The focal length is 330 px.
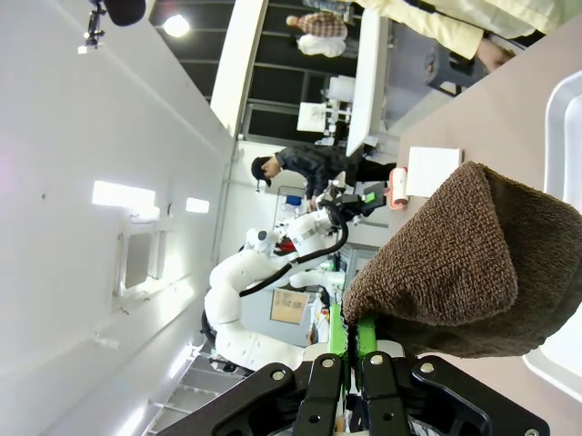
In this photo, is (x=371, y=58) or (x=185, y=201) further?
(x=185, y=201)

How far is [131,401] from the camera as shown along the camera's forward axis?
2.715 m

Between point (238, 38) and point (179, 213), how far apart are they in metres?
3.489

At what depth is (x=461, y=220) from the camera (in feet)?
0.351

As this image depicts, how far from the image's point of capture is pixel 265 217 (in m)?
5.624

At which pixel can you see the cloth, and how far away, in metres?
[455, 262], 0.107 metres

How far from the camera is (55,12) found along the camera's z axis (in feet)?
3.979

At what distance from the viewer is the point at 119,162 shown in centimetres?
233.8

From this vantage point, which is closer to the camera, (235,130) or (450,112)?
(450,112)

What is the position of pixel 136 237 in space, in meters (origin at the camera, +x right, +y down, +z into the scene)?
(-1.335, 0.087, 2.774)

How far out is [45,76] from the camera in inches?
52.55

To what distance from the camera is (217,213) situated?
5.360 metres

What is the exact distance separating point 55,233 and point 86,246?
1.234 ft

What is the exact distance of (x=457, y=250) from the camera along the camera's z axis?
10.7 cm

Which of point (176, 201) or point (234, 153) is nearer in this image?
point (176, 201)

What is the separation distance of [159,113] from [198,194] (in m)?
1.589

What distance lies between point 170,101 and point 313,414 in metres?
3.466

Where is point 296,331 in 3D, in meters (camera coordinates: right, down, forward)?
(0.132, 1.372, 4.225)
